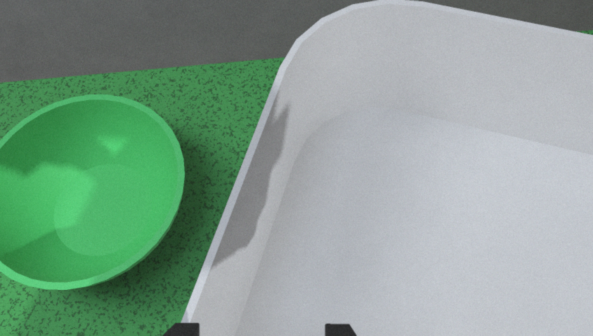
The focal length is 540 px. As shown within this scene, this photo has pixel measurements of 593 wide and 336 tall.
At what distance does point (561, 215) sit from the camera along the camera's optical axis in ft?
0.83

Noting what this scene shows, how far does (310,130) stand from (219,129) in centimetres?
5.0

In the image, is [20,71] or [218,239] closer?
[218,239]

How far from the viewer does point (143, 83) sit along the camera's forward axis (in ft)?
0.99

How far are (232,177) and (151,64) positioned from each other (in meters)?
0.59

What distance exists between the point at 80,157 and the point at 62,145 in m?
0.01

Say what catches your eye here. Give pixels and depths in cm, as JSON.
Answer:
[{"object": "bowl", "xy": [86, 191], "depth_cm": 26.9}]

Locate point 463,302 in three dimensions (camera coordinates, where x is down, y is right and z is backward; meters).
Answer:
(0.060, 0.074, -0.239)

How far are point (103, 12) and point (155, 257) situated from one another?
542 mm

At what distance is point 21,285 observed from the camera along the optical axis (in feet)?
0.83

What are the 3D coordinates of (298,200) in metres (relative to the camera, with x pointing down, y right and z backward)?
(0.016, 0.001, -0.263)

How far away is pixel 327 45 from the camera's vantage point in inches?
8.91

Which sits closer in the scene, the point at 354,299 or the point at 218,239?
the point at 218,239

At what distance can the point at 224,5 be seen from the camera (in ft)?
2.32

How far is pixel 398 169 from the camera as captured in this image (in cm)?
26.8

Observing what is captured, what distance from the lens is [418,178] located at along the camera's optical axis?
0.872 ft

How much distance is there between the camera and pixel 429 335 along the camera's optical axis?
0.764 feet

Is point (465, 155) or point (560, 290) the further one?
point (465, 155)
